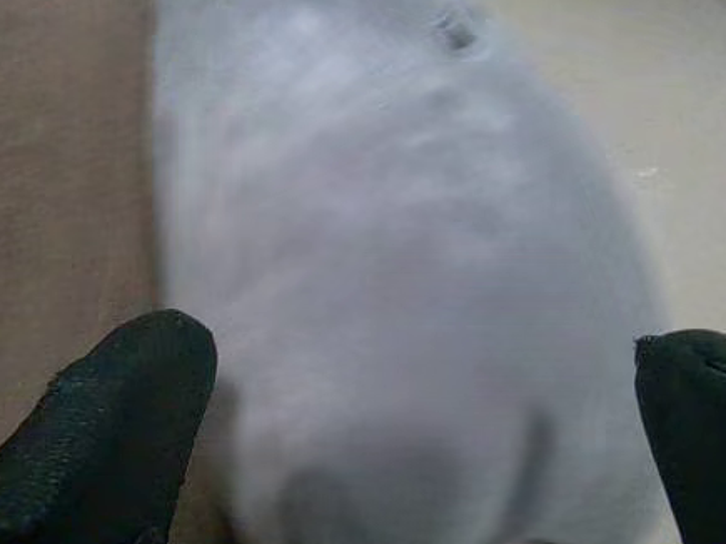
Seen from the camera, of the spot at (37, 478) and the spot at (680, 451) the further one is the spot at (680, 451).
The straight-line distance between the spot at (39, 428) and the spot at (142, 391) is 1.2cm.
From where the picture was taken, the spot at (59, 394) is about 7.4cm away.
The distance from the camera to the spot at (115, 436) is 7.0cm.
The estimated depth of the spot at (39, 428) from the camera is 6.8cm.
The distance from the camera to the spot at (713, 466) comes out to 7.9cm.
In this image, the depth of the spot at (142, 391) is roughly 7.8cm.
